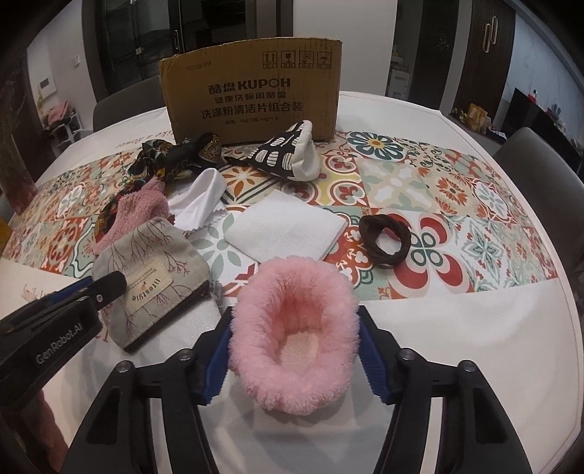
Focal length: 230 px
Question: How far does pixel column 274, row 420 lie from the point of view of this shot?
Answer: 10.9 cm

Question: Find the distance between pixel column 118, row 348 and the camera.
Answer: 12.6 cm

Question: Give me the range from the camera to pixel column 215, row 303.
Answer: 15.3 cm

Question: Is pixel column 146, row 143 nearer the camera than pixel column 392, row 226 is? Reply YES or NO.
Answer: NO

Question: what depth is pixel column 227, row 72 at
Answer: 19.7 cm

Question: For this image, determine the depth of pixel column 289, row 438.
Answer: 10.2 cm

Question: Between pixel column 274, row 420 and pixel column 118, row 348, what's the distance?
Answer: 13.4 cm

